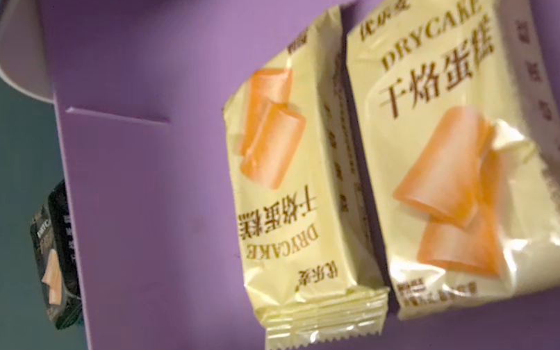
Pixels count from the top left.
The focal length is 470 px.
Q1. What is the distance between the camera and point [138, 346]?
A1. 159 millimeters.

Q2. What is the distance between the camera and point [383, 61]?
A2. 108 millimeters.

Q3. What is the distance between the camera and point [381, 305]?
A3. 113 millimeters.

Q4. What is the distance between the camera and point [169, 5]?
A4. 190 millimeters.

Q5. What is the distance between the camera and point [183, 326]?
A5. 167 millimeters.

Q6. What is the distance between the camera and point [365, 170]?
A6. 125 millimeters.

